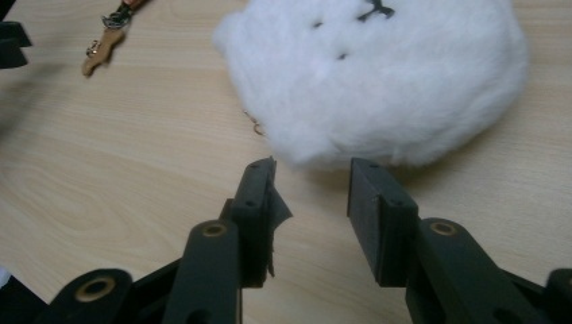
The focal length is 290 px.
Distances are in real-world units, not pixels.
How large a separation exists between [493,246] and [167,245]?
6.58 inches

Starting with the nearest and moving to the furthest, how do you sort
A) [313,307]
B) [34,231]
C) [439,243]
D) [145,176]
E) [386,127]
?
[439,243], [386,127], [313,307], [145,176], [34,231]

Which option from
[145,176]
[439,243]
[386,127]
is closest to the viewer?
[439,243]

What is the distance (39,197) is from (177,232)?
0.153 meters

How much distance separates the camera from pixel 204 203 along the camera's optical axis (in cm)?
17.6

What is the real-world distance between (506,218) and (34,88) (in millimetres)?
414

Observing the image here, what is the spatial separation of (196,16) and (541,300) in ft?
0.837

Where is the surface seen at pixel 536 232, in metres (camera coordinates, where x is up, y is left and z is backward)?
(-0.027, -0.097, -0.112)

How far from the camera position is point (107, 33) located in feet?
0.884

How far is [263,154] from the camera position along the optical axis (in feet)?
0.558

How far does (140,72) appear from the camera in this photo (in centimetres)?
23.8

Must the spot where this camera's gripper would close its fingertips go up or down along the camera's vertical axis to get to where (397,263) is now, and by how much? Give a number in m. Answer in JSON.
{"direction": "down", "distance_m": 0.017}

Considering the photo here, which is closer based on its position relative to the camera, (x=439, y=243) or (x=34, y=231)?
(x=439, y=243)

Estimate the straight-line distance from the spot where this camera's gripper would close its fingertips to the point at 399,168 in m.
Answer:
0.054

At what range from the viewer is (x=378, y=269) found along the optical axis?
0.076 meters

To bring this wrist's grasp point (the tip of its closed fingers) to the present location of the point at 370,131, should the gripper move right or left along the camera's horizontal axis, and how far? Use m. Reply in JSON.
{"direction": "right", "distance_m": 0.024}

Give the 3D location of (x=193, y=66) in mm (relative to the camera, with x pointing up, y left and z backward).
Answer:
(71, 67, -214)

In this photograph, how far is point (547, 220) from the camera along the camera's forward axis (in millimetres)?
112

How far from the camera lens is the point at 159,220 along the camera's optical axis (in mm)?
185

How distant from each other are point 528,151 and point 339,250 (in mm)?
90

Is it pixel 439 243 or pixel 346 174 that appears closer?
pixel 439 243

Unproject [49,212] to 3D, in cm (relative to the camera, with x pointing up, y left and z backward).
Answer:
(-3.9, 18.7, -23.1)

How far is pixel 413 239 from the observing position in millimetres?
71

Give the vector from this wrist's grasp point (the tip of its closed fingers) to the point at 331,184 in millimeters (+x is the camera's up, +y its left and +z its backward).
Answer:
(-3, -15, -40)

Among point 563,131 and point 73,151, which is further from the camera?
point 73,151

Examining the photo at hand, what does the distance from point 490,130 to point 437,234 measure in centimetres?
8.9

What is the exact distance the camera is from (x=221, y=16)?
219mm
